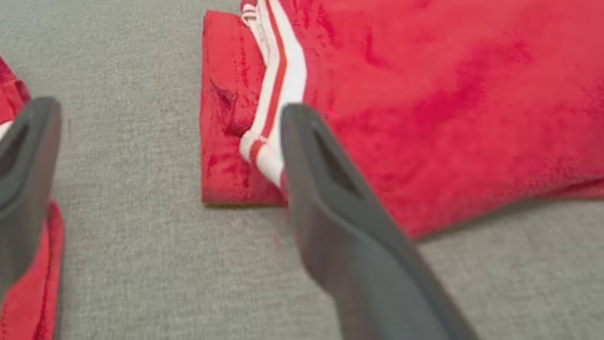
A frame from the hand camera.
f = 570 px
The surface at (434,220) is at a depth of 19.7 cm.
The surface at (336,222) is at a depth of 8.3 cm.
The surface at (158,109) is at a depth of 25.5 cm.
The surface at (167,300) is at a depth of 19.0 cm.
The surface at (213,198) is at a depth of 20.9 cm.
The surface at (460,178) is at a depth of 19.9 cm.
